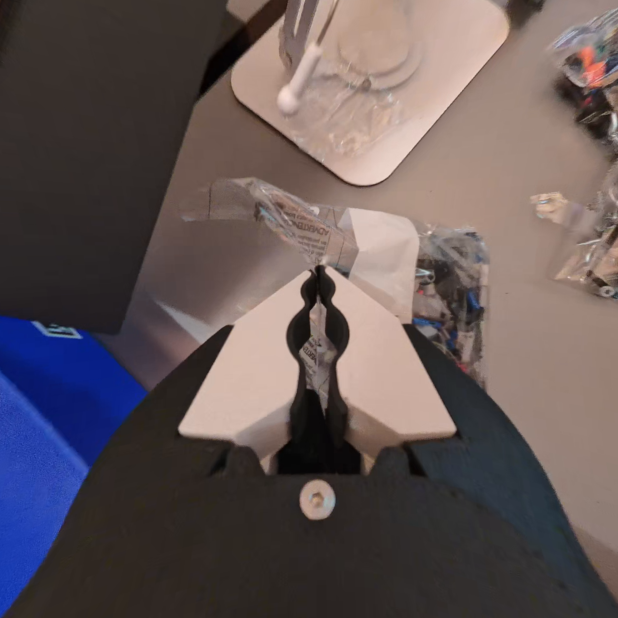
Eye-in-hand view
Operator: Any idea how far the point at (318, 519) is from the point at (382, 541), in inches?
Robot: 0.4 in
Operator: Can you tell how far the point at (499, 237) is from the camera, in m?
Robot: 0.227 m
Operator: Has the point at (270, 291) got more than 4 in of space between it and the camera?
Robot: yes
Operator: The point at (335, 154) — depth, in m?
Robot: 0.237 m
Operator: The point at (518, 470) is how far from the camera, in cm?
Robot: 5.6 cm
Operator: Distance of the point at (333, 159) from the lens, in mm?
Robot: 236 mm
